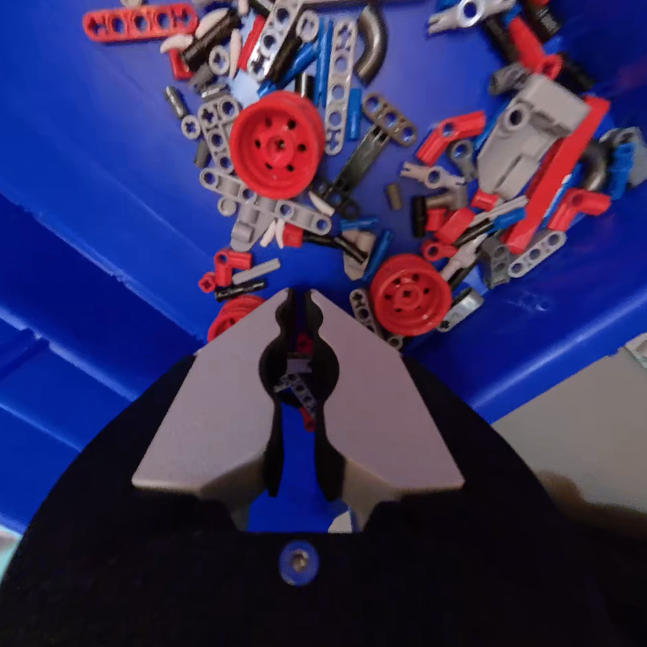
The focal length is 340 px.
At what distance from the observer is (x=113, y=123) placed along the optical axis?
12.9 centimetres

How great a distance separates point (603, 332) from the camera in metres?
0.117

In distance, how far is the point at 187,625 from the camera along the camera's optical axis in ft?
0.138

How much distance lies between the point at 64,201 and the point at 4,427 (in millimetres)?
99

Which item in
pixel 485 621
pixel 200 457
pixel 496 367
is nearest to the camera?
pixel 485 621

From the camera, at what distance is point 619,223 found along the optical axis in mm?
132

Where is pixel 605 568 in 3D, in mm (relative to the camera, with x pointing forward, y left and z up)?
(229, -180, -159)

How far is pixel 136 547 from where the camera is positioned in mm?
52

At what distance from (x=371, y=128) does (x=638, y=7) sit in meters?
0.072

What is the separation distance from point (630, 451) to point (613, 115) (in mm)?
183

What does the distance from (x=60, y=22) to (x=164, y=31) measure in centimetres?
3.9

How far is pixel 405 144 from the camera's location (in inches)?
5.06

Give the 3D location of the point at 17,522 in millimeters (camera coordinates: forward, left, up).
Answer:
(84, 81, -53)

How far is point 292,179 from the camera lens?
0.411 feet

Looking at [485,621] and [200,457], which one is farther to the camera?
[200,457]

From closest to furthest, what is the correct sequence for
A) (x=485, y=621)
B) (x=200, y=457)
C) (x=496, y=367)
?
(x=485, y=621) → (x=200, y=457) → (x=496, y=367)

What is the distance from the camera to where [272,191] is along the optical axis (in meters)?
0.125

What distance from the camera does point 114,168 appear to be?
0.136 metres

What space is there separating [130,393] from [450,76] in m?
0.165

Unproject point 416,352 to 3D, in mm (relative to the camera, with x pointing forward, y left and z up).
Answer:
(172, -45, -15)

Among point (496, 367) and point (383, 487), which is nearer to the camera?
point (383, 487)

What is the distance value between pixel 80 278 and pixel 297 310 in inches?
3.80

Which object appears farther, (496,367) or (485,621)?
(496,367)
